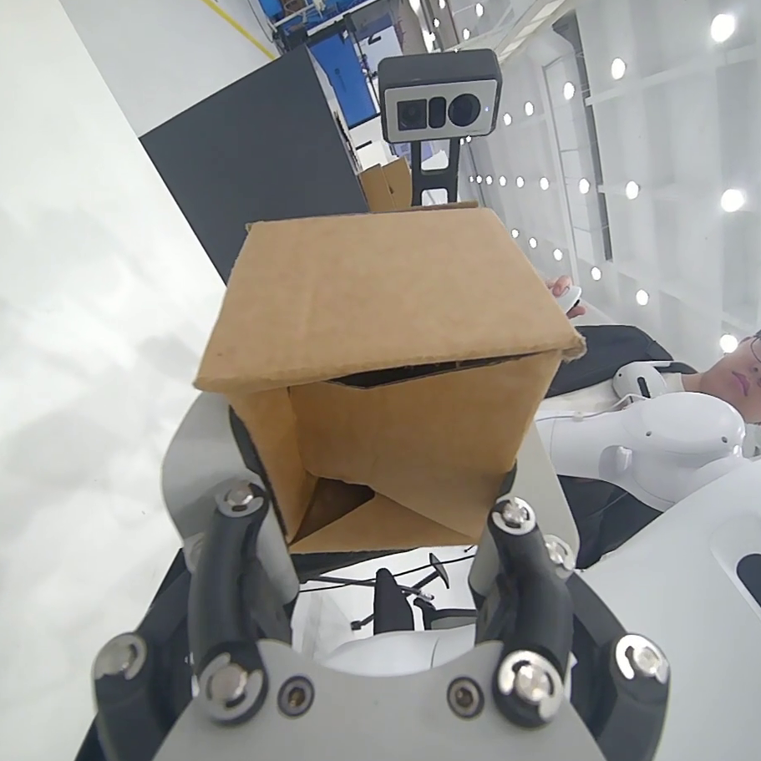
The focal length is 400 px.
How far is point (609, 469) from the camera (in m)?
0.495
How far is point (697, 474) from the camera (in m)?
0.415
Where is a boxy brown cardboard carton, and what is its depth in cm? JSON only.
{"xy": [385, 357], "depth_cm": 8.3}
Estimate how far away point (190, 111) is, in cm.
93.0
